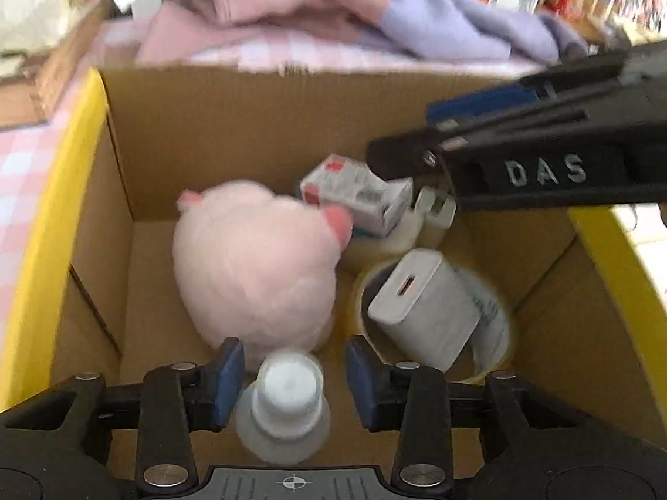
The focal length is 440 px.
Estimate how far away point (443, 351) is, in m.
0.208
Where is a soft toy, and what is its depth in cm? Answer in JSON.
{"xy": [257, 256], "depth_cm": 17.7}
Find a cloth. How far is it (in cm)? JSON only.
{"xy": [433, 20], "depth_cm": 41.3}
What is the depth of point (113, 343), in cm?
20.5
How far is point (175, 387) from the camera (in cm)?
8.6
